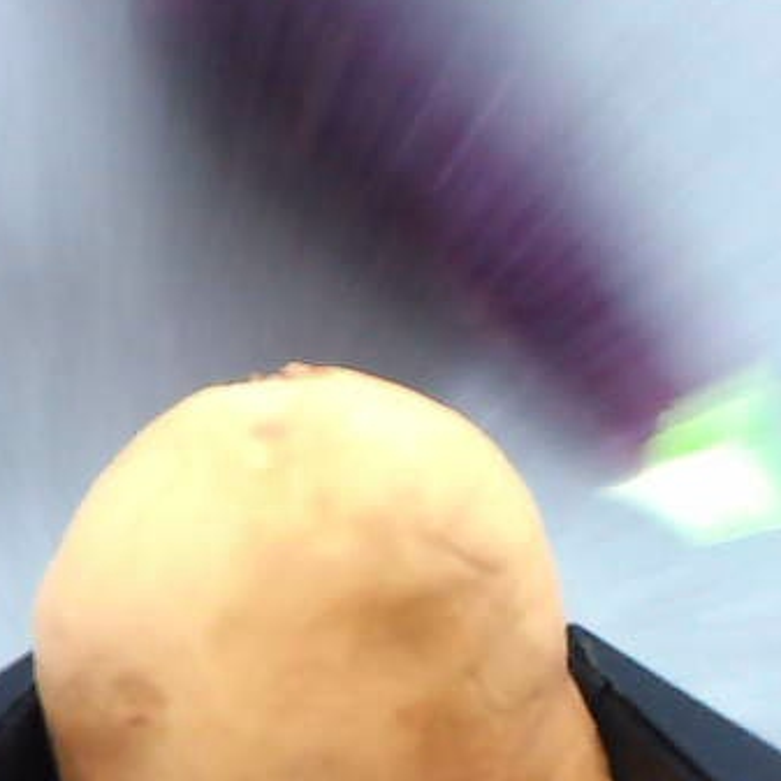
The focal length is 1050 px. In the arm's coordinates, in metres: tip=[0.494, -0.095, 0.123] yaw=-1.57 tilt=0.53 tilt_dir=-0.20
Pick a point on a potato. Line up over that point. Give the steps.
Potato: pixel (318, 682)
Spot straight below the gripper: (320, 664)
Offset right in the image ≈ -0.005 m
Offset up in the image ≈ -0.001 m
Image right, in the arm's axes = (cos(yaw), sin(yaw)) = (cos(-1.57), sin(-1.57)) = (0.001, -1.000)
Image up, in the arm's axes = (-sin(yaw), cos(yaw)) = (1.000, 0.001)
Move = offset right × image right + offset up × image up = -0.005 × (0.001, -1.000) + (-0.001) × (1.000, 0.001) = (-0.001, 0.005) m
Target = tip + move = (0.494, -0.095) + (-0.001, 0.005) = (0.493, -0.090) m
Distance to move = √((-0.001)² + 0.005²) = 0.005 m
Already lined up (within 0.02 m)? 0.005 < 0.02, so yes
